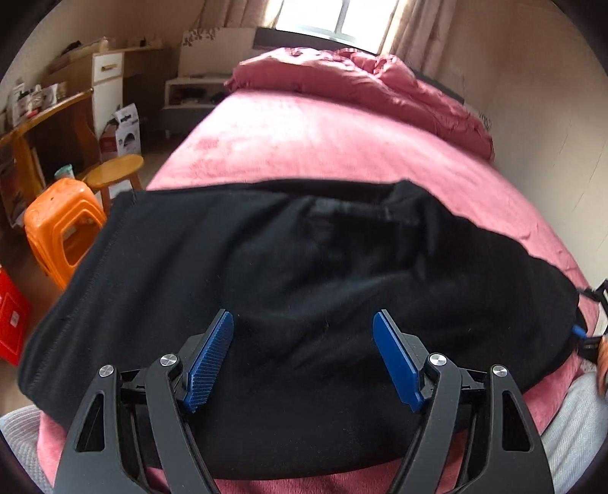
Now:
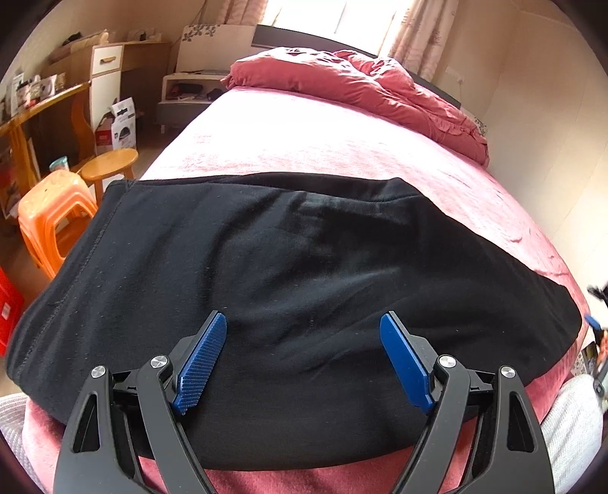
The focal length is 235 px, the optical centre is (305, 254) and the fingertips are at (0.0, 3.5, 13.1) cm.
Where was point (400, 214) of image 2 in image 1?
[409, 216]
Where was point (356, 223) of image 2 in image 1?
[366, 227]
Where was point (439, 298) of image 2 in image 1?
[451, 298]
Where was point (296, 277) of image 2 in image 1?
[308, 283]
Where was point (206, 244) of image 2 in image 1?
[216, 252]
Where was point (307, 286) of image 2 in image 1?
[319, 292]
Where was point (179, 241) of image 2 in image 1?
[189, 249]
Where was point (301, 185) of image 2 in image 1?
[310, 190]
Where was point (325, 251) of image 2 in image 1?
[336, 256]
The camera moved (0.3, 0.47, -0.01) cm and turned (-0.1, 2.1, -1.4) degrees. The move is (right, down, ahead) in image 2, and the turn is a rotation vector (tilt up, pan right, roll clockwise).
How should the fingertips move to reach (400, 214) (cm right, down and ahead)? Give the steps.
In image 1: (409, 216)
Lens distortion: small
Without the rotation = (409, 216) rotated by (0.1, -2.1, 1.4) degrees = (400, 219)
Parallax in y = 219 - 214 = 5 px, too small to triangulate
Depth by eye: about 20.6 cm
Right of the camera: about 9.0 cm
Down from the camera: about -3.7 cm
Offset = (right, down, depth) - fingertips = (9.0, -3.7, 20.6) - (0.0, 3.5, 13.1) = (9.0, -7.2, 7.5) cm
Between the fingers? no
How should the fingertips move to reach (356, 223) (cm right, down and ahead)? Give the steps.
In image 1: (366, 227)
Lens distortion: small
Without the rotation = (366, 227) rotated by (0.1, -2.1, 1.4) degrees = (358, 228)
Parallax in y = 228 - 223 = 5 px, too small to triangulate
Depth by eye: about 19.4 cm
Right of the camera = (x - centre x) * depth / focal length = (356 - 305) * 19.4 / 235 = 4.2 cm
Down from the camera = (y - centre y) * depth / focal length = (223 - 254) * 19.4 / 235 = -2.6 cm
Offset = (right, down, depth) - fingertips = (4.2, -2.6, 19.4) - (0.0, 3.5, 13.1) = (4.2, -6.1, 6.3) cm
Between the fingers? no
